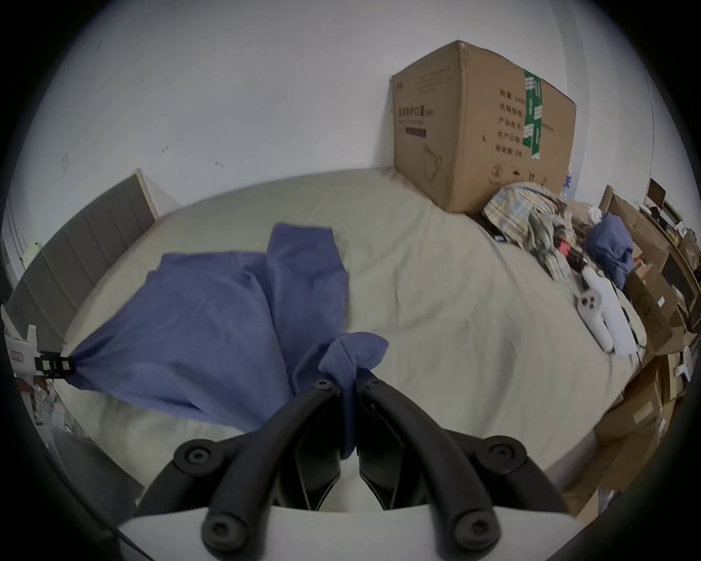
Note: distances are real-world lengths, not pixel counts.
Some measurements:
the spot at pixel (440, 392) / the spot at pixel (217, 152) distance: 1.29 metres
foreground pick, the spot at pixel (300, 406) vs the spot at pixel (492, 387): the spot at pixel (300, 406)
the spot at pixel (238, 182) depth value: 0.95 metres
the spot at pixel (414, 197) range from camera: 0.62 metres
